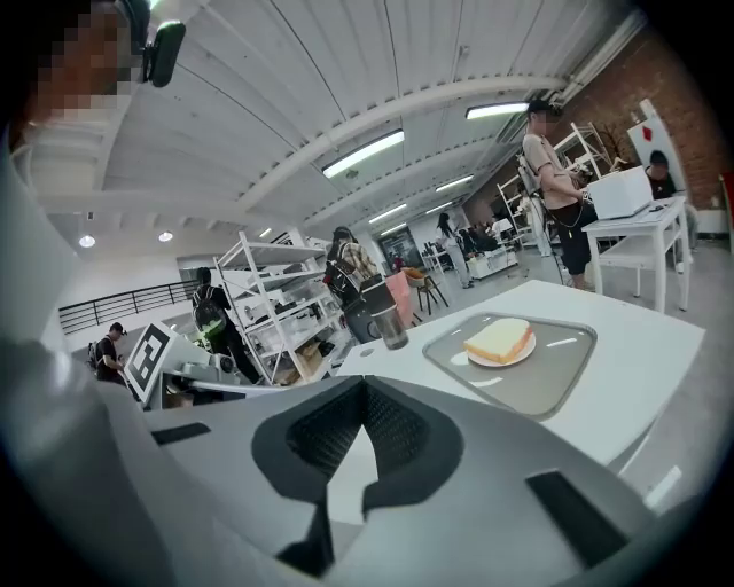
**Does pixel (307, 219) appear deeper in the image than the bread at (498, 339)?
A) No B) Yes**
B

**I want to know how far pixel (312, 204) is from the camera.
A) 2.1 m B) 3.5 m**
B

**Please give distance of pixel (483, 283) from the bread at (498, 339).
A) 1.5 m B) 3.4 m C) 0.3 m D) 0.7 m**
B

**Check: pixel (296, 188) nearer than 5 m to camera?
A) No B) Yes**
B

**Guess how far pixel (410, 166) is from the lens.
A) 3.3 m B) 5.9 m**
A

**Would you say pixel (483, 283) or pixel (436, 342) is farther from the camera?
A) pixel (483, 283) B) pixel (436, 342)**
A

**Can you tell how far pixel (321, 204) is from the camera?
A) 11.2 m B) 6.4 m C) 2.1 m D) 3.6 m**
D

